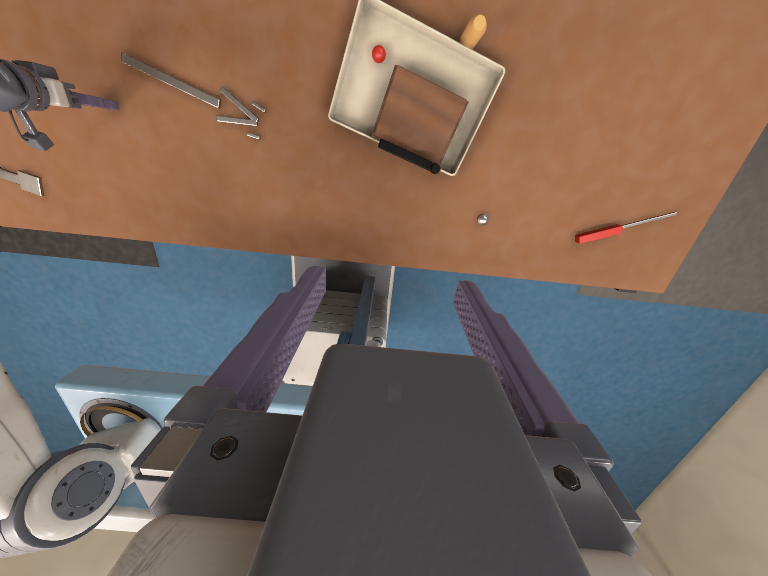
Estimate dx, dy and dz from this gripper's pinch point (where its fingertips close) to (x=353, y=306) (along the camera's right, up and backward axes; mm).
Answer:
(-160, -96, -1210)

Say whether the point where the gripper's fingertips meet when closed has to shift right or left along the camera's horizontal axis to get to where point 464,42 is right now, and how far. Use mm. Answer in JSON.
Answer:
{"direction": "right", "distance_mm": 145}

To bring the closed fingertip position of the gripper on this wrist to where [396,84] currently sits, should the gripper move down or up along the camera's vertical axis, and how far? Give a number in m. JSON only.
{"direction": "up", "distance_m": 0.392}

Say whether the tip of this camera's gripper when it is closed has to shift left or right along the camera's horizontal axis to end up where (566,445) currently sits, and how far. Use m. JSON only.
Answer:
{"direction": "right", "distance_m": 0.036}

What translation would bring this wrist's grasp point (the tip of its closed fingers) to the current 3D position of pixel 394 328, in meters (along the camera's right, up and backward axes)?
(0.068, -0.282, -1.706)

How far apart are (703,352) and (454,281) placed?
72.85 inches

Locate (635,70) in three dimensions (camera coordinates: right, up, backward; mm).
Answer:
(508, 439, -547)

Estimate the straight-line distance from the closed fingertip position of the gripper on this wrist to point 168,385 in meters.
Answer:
0.454

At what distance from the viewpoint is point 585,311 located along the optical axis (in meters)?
1.771

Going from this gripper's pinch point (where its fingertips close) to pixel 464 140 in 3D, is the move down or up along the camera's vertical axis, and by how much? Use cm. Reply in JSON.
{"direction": "up", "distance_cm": 32.9}

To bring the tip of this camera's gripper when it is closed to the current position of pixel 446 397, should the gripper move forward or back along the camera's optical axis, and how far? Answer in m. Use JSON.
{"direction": "back", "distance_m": 0.128}

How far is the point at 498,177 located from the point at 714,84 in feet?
1.447

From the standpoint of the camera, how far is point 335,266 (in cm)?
145.0

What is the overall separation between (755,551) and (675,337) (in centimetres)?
162.6

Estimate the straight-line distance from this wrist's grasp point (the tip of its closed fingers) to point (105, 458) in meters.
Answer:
0.497

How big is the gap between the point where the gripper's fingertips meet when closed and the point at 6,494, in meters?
0.496

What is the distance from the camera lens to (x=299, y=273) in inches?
58.06

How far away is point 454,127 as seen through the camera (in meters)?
0.552

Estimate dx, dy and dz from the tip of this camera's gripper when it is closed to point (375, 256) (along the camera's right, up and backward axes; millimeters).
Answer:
(-27, 84, -567)

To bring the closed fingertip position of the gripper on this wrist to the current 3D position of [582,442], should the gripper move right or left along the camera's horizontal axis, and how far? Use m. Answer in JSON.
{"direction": "right", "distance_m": 0.047}
